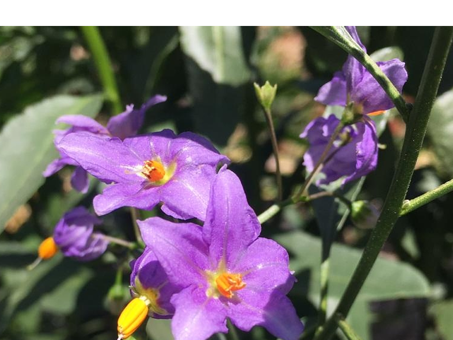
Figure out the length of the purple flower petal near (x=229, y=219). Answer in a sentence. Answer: It's 1.4 centimetres long.
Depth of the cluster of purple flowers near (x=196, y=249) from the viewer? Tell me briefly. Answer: Close to 14.0 centimetres.
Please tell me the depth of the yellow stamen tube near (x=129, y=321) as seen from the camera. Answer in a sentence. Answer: I'd estimate 13.9 centimetres.
